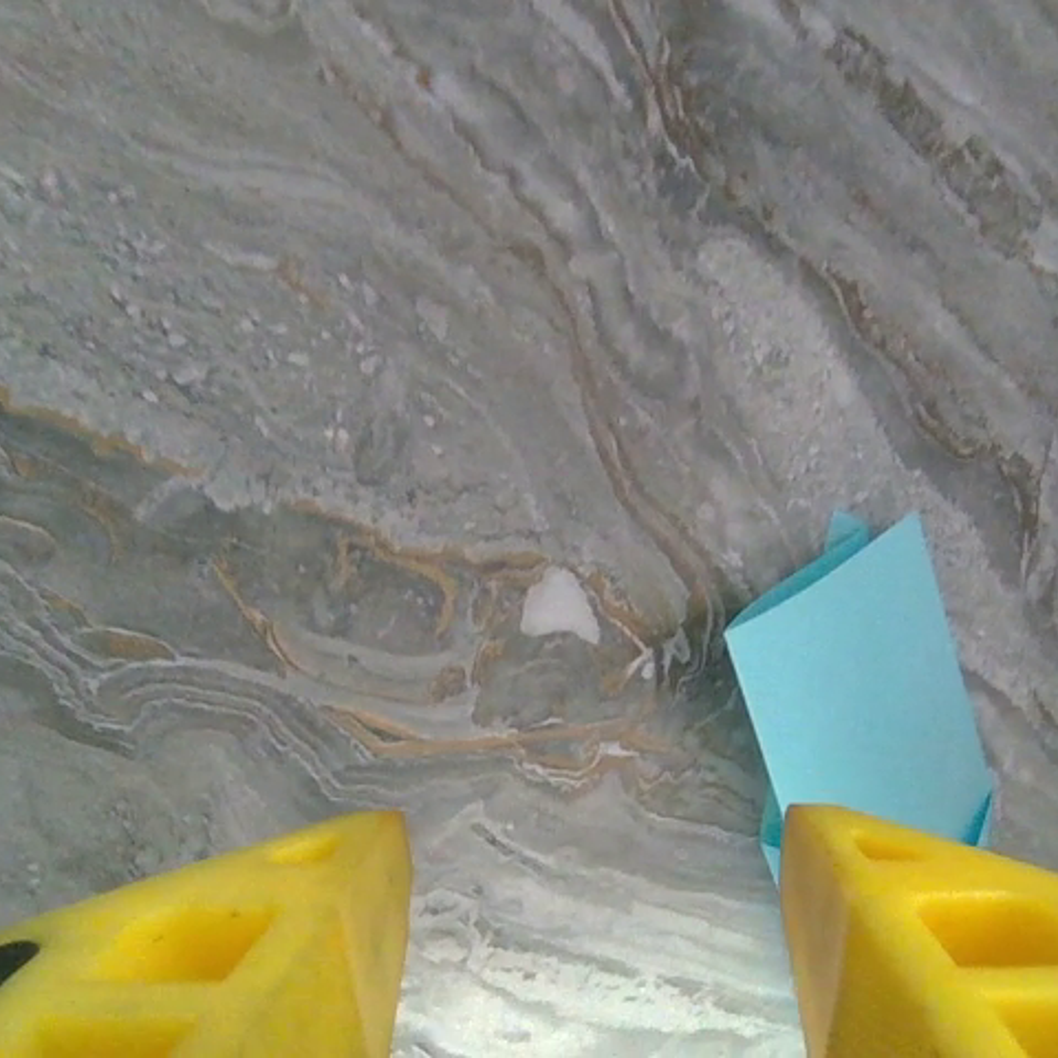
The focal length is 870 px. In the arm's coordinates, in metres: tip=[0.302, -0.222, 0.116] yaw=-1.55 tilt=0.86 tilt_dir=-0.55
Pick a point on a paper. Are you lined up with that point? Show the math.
Paper: pixel (845, 662)
Where the gripper would land if lowered straight down: (332, 803)
Error right in the image ≈ 0.135 m
Error up in the image ≈ 0.033 m
Image right, in the arm's axes = (cos(yaw), sin(yaw)) = (cos(-1.55), sin(-1.55)) = (0.021, -1.000)
Image up, in the arm's axes = (-sin(yaw), cos(yaw)) = (1.000, 0.021)
Move = error right × image right + error up × image up = 0.135 × (0.021, -1.000) + 0.033 × (1.000, 0.021) = (0.036, -0.134) m
New position = tip + move = (0.302, -0.222) + (0.036, -0.134) = (0.338, -0.356) m
Distance to move = √(0.036² + (-0.134)²) = 0.139 m
Lined up (within 0.02 m)? 0.139 ≥ 0.02, so no
